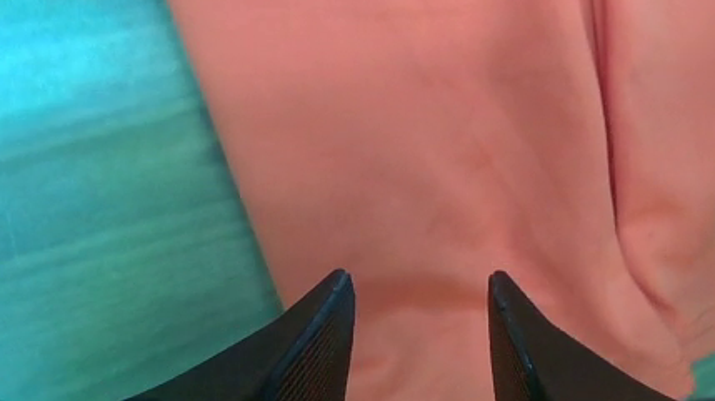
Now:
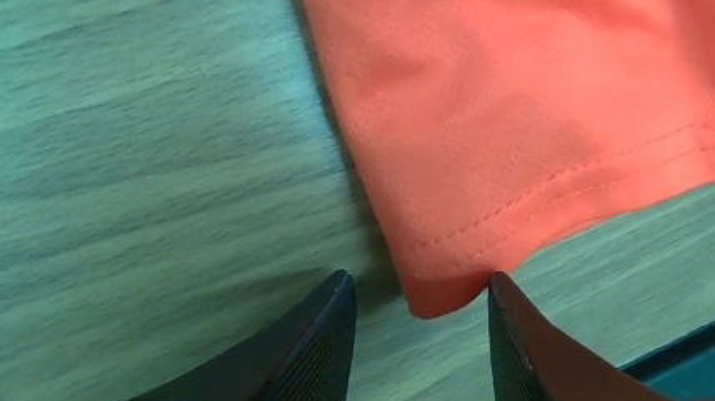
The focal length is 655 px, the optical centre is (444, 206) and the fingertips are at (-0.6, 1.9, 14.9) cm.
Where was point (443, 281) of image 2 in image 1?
out of view
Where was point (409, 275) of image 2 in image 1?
out of view
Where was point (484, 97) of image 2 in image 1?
[421, 377]
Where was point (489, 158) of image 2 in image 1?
out of view
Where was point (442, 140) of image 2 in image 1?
out of view
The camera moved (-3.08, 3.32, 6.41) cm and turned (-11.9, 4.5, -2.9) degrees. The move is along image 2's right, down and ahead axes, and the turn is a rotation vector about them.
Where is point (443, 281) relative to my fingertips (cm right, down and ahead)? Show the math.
Same point in image 1: out of view, so can't triangulate
Depth by eye ≈ 14.5 cm
Right of the camera = (x - centre x) * depth / focal length = (443 - 444) * 14.5 / 655 = 0.0 cm
Down from the camera = (y - centre y) * depth / focal length = (281 - 206) * 14.5 / 655 = 1.7 cm
From the fingertips = (right, down, depth) - fingertips = (0.0, 1.7, 14.5) - (-0.6, 1.9, 14.9) = (0.6, -0.2, -0.4) cm
Between the fingers? yes
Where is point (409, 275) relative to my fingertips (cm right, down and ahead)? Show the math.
Same point in image 1: out of view, so can't triangulate
Depth by eye ≈ 14.4 cm
Right of the camera = (x - centre x) * depth / focal length = (409 - 444) * 14.4 / 655 = -0.8 cm
Down from the camera = (y - centre y) * depth / focal length = (275 - 206) * 14.4 / 655 = 1.5 cm
From the fingertips = (right, down, depth) - fingertips = (-0.8, 1.5, 14.4) - (-0.6, 1.9, 14.9) = (-0.2, -0.4, -0.5) cm
Between the fingers? yes
